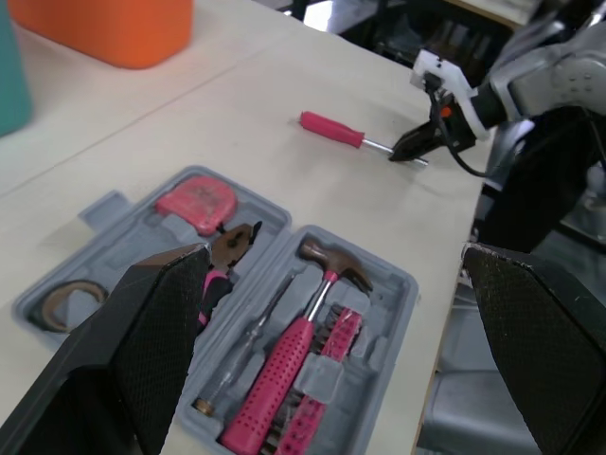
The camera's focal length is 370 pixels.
> does the spot at (190, 22) exceed 70 cm in distance from the camera
nope
> How much is the distance from the spot at (358, 309) to the spot at (324, 293) (cm)? Roughly is fine. Just the number.
3
> Depth estimate for the spot at (324, 293), please. Report lengths in cm. Roughly is fine. Just the number.
31
